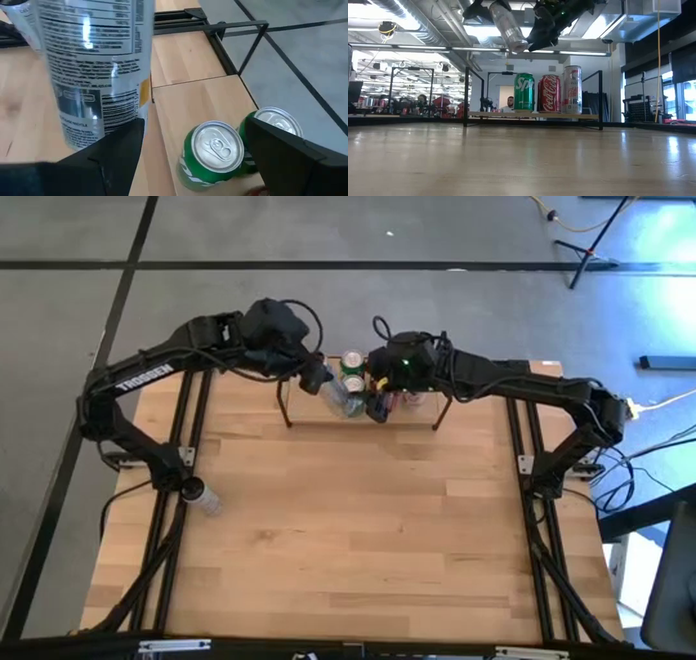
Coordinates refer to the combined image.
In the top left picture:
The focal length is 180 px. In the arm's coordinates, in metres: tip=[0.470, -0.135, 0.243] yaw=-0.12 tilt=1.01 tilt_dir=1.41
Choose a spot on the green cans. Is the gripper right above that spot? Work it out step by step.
Green cans: at (212, 155)
Where the gripper would land: (174, 189)
Gap right in the image: about 0.034 m
Gap up in the image: about 0.012 m
Image right, in the arm's axes = (cos(yaw), sin(yaw)) = (cos(-0.12), sin(-0.12)) = (0.993, -0.120)
Image up, in the arm's axes = (-sin(yaw), cos(yaw)) = (0.120, 0.993)
Move = gap right * image right + gap up * image up = 0.034 * (0.993, -0.120) + 0.012 * (0.120, 0.993) = (0.035, 0.008) m
Goal = tip + move = (0.470, -0.135) + (0.035, 0.008) = (0.505, -0.127) m
Length of the move = sqrt(0.035^2 + 0.008^2) = 0.036 m
Lined up (within 0.02 m)? 0.036 >= 0.02, so no
